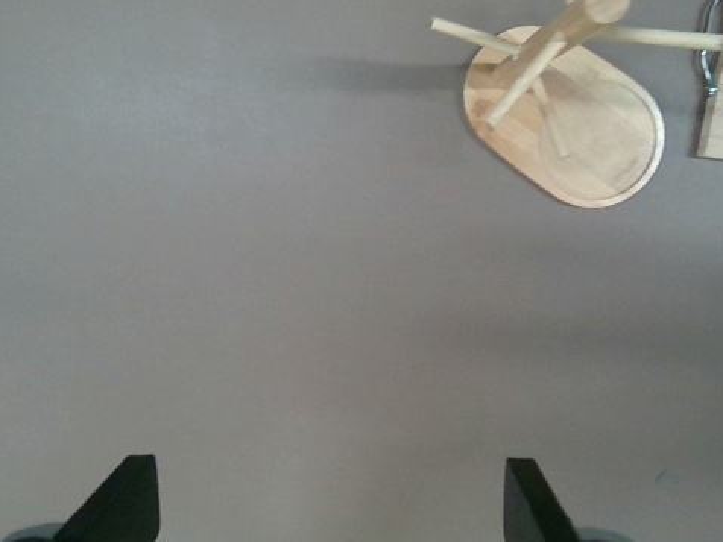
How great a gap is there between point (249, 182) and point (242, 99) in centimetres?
8.7

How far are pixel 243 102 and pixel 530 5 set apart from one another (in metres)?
0.309

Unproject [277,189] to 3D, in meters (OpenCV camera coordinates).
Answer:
(-0.090, -0.088, 0.629)

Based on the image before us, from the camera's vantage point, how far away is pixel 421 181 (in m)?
0.622

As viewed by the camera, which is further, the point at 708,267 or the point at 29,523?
the point at 29,523

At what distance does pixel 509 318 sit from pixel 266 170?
0.307 metres

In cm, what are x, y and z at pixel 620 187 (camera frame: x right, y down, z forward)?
(26.9, -8.7, 60.6)

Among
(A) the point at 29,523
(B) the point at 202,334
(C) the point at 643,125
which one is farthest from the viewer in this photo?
(A) the point at 29,523

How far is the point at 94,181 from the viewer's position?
63.5 cm

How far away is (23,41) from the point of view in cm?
61.2

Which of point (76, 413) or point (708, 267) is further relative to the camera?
point (76, 413)

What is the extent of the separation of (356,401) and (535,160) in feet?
1.074

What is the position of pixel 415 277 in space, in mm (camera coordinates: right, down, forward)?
(59, 7, 641)

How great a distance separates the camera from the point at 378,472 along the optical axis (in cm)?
68.2

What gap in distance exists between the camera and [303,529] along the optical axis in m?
0.698

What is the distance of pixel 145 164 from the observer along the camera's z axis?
630 mm

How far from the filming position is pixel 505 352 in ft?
2.137

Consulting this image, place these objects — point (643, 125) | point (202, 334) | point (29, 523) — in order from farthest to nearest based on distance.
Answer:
point (29, 523) → point (202, 334) → point (643, 125)

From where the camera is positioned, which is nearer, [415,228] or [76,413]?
[415,228]

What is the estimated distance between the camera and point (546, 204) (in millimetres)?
622

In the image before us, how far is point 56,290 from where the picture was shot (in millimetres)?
658

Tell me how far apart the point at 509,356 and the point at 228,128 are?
1.285 feet

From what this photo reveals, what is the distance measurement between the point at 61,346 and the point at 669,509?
0.724m
